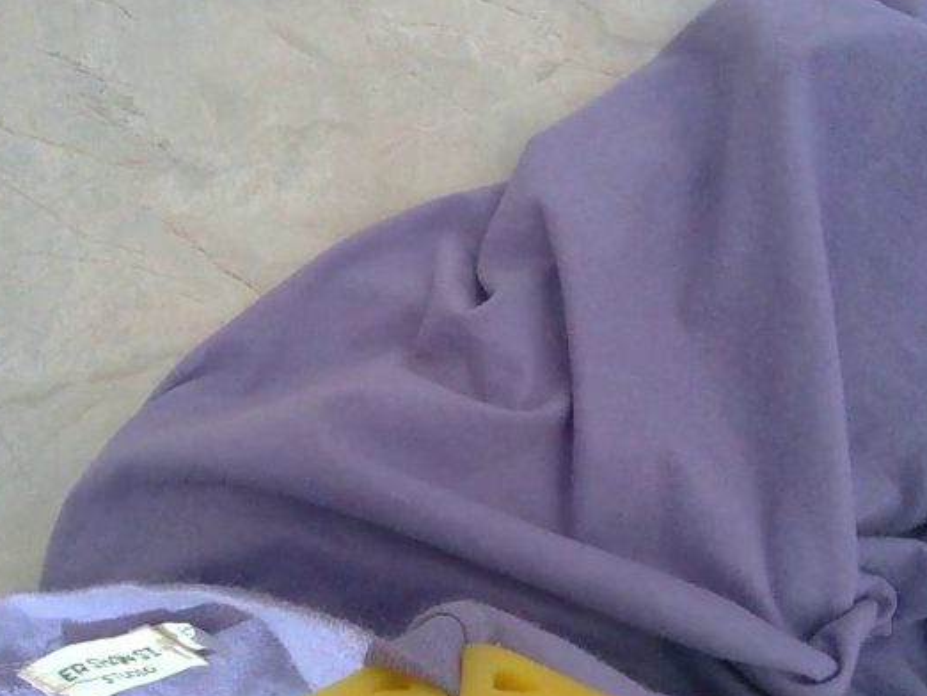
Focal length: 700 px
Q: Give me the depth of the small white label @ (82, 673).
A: 16.0 cm
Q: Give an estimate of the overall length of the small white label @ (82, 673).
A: 4.0 cm
